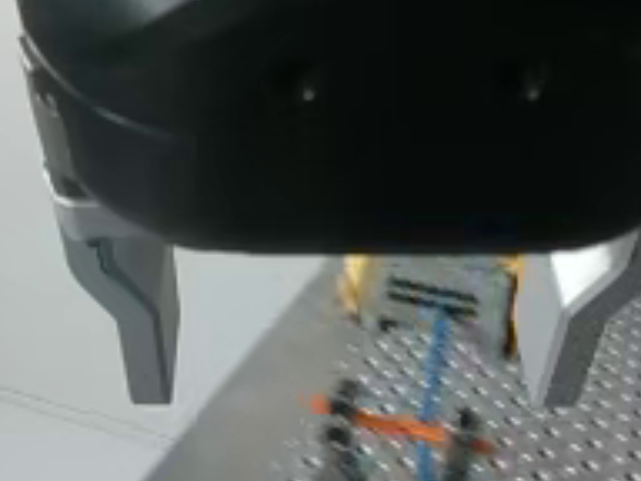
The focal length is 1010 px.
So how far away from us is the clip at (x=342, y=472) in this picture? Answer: Approx. 21.2 centimetres
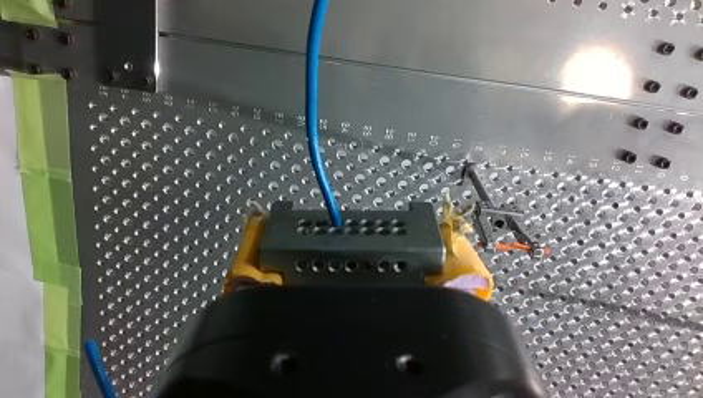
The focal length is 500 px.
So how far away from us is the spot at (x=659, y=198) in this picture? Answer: Approx. 44.4 centimetres
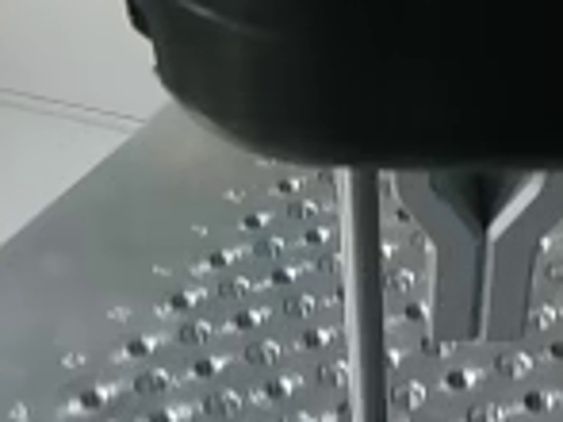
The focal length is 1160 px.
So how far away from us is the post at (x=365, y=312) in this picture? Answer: Approx. 23.8 centimetres
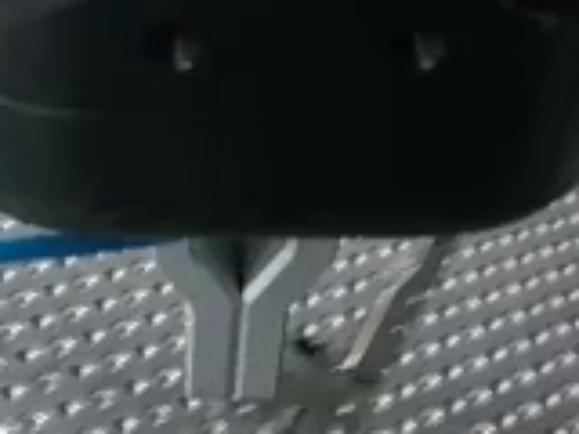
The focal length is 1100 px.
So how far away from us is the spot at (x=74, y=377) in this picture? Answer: Approx. 37.7 centimetres
